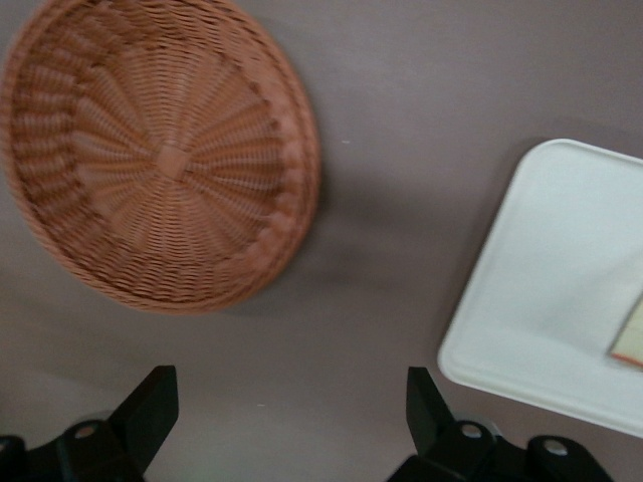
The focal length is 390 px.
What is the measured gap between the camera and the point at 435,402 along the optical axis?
0.119m

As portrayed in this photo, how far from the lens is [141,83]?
14.33 inches

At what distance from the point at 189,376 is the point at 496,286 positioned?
0.370 meters

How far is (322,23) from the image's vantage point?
13.24 inches

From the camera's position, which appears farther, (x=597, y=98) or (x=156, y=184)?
(x=156, y=184)

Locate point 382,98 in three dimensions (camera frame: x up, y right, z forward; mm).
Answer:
(133, 52, 350)

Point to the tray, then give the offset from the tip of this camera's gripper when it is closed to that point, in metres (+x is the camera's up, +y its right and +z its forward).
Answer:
(563, 291), offset (0.007, 0.248, 0.219)

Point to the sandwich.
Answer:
(632, 340)

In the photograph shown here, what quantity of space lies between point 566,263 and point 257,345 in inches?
13.17

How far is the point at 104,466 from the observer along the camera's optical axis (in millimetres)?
85

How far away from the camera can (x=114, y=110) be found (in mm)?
375

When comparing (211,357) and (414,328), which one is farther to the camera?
(211,357)

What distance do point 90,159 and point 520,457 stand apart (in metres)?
0.431

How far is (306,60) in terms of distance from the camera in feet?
1.138

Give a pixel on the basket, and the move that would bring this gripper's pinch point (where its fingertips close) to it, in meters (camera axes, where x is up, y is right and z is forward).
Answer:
(162, 151), offset (0.146, -0.146, 0.217)

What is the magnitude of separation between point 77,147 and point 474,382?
0.480 m

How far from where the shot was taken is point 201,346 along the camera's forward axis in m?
0.461

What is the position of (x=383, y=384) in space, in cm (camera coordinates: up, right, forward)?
(-15.8, 6.8, 44.6)

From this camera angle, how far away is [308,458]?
495mm

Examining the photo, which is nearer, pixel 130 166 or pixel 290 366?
pixel 130 166
